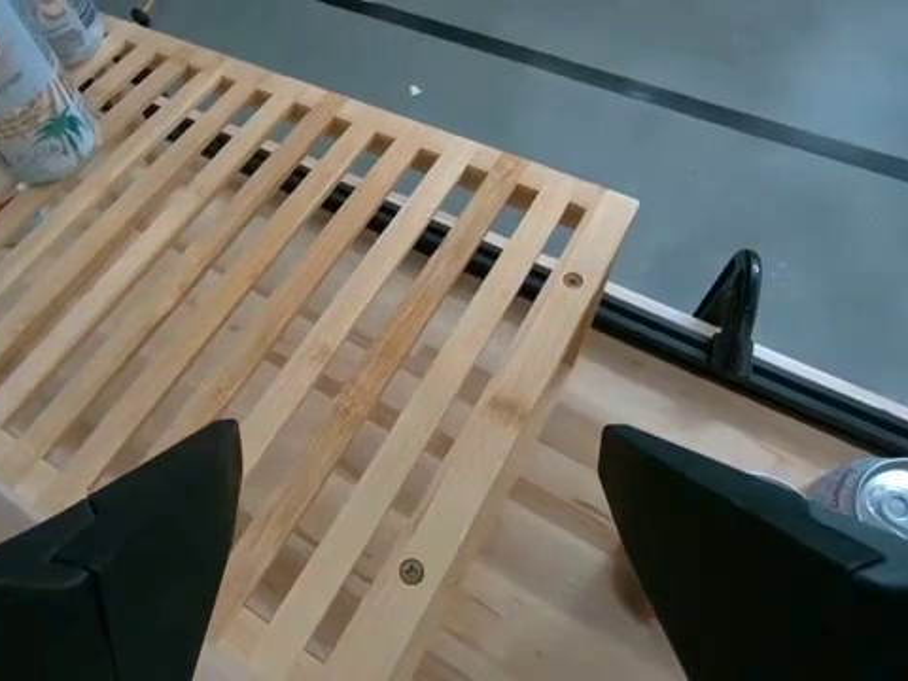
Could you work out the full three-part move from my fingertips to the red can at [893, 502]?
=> right 20.8cm, down 10.0cm, forward 12.3cm
